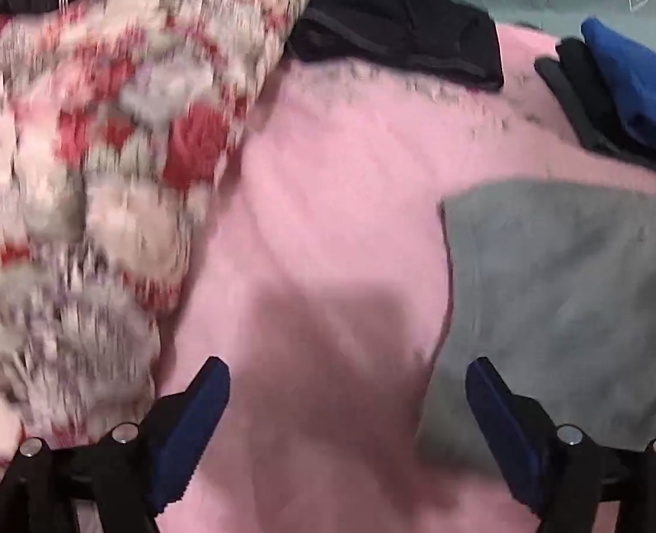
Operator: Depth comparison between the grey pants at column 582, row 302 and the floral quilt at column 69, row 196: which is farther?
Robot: the grey pants
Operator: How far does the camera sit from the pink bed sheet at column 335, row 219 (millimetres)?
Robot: approx. 253 mm
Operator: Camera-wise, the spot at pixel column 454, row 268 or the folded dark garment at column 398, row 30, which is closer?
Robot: the spot at pixel column 454, row 268
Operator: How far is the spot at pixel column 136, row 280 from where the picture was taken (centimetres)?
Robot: approx. 15.3 cm
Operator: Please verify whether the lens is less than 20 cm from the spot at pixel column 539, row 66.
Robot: nope
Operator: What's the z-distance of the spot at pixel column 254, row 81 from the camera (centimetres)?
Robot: approx. 25.7 cm
